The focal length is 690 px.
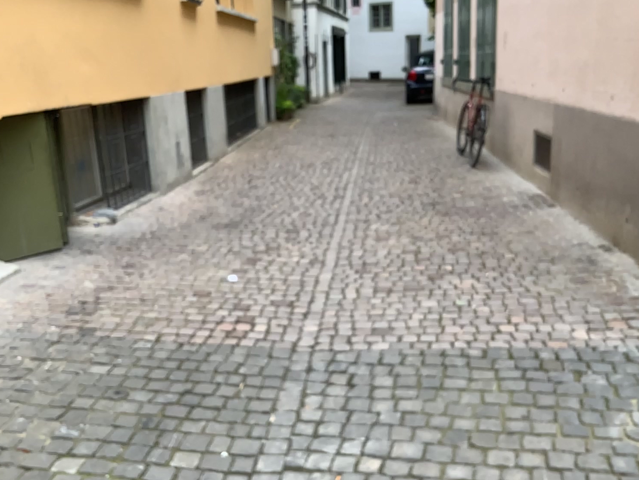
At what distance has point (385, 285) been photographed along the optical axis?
14.7ft

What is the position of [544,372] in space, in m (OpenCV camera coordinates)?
(1.03, 0.61, 3.16)

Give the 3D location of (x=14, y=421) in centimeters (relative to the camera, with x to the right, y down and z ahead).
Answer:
(-126, 75, 286)

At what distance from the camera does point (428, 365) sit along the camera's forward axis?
10.9ft

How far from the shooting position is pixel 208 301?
430 cm

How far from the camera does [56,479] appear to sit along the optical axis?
247cm

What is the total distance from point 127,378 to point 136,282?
1.48 meters

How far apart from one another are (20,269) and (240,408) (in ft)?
8.71

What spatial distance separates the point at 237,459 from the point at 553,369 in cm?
153

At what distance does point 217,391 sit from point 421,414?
3.05 feet

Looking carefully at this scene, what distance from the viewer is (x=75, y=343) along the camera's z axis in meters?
3.64

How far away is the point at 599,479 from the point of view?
2361 millimetres

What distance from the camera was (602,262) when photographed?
15.3 ft

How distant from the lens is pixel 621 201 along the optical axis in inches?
187

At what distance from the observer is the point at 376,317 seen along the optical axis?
397 cm

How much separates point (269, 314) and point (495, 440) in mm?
1761

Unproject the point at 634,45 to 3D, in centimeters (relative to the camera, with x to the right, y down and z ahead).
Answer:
(204, -125, 449)
